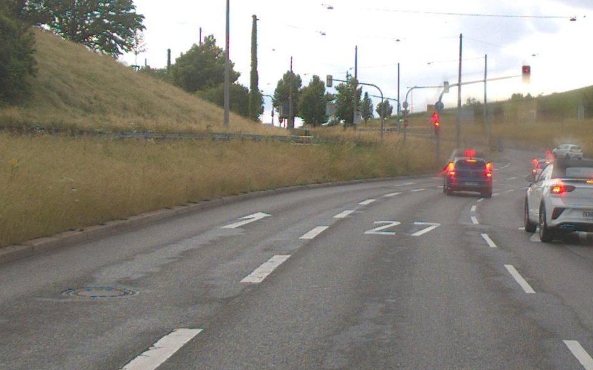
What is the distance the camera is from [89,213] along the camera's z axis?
17541 mm

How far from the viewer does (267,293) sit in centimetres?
1120

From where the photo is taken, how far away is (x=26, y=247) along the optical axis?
1420cm

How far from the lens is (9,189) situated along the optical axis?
14.2 m

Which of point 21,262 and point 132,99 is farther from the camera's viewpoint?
point 132,99

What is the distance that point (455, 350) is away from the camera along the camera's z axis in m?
7.97

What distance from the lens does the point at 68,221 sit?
1658 centimetres

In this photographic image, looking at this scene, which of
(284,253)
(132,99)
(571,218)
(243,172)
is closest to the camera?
(284,253)

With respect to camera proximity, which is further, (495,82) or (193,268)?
(495,82)

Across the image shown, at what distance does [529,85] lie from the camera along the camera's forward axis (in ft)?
198

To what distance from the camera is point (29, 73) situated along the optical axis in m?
53.7

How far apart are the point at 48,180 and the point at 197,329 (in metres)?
9.18

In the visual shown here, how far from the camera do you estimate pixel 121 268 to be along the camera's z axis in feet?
43.3

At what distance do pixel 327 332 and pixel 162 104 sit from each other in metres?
64.3

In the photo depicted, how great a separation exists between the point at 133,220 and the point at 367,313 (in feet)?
32.9

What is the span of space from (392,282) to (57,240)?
561 cm

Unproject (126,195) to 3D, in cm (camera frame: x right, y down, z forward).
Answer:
(-305, 17, 1894)

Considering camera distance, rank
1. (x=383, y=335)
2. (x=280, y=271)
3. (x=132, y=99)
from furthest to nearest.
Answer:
(x=132, y=99) → (x=280, y=271) → (x=383, y=335)

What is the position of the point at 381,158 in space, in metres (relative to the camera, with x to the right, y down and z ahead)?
(4.46, -1.33, 53.40)

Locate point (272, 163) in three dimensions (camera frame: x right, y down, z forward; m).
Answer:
(-0.83, -0.74, 37.10)

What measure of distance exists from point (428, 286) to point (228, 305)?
2.71 meters

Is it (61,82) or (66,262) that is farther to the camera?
(61,82)

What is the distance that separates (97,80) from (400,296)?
60457 millimetres
